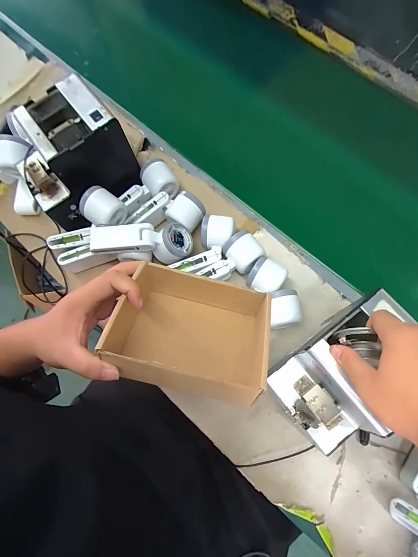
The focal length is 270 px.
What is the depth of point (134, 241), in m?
0.420
